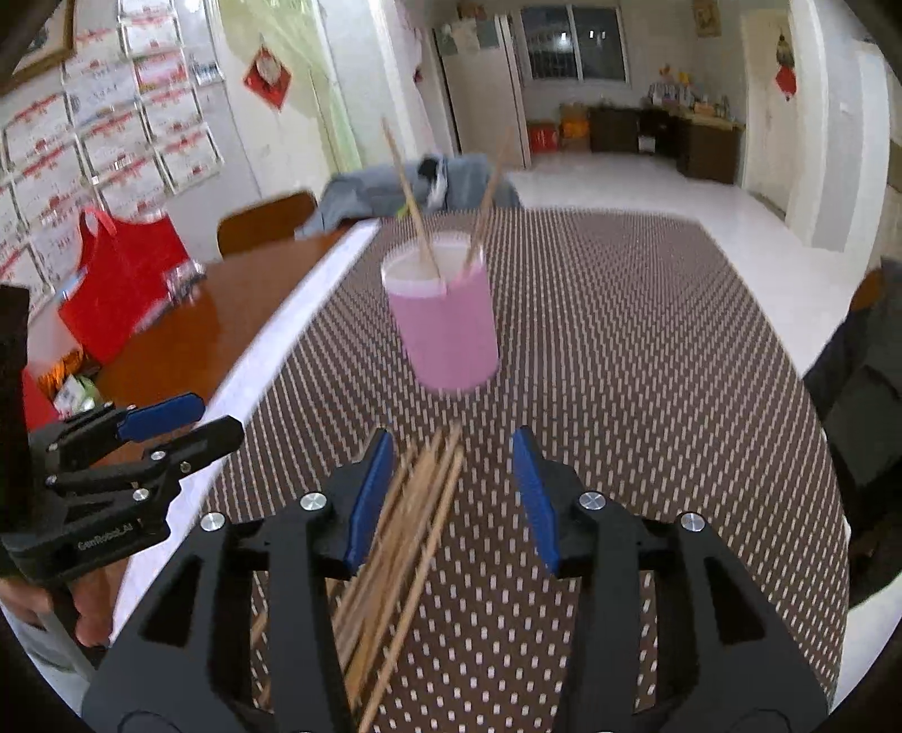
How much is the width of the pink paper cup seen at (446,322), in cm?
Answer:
Probably around 7.6 centimeters.
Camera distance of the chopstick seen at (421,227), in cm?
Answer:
It's 28.5 centimeters away.
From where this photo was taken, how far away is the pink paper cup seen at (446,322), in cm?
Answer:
The pink paper cup seen at (446,322) sits about 25.3 centimeters away.
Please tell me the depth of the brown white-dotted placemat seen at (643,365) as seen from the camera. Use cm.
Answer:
I'd say 28.6 centimeters.
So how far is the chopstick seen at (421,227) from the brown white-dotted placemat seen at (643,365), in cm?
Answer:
My estimate is 23.4 centimeters.
